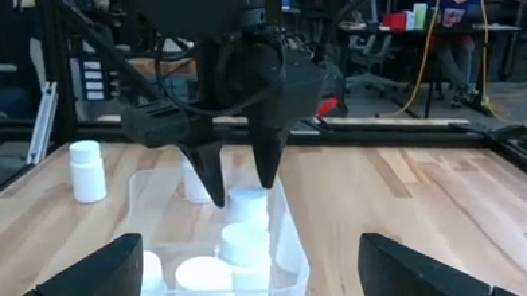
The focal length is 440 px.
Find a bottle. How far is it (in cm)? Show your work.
Position in the image: (85, 151)
Opposite edges: (84, 140), (91, 202)
Size in pixels = √((91 - 84)² + (202 - 140)²) = 62 px
Actual size ≈ 7.6 cm
Distance = focal length · actual size / size in pixels = 440 · 7.6 / 62 = 53.9 cm
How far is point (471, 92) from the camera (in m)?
3.413
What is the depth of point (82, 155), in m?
0.521
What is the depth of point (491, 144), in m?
0.703
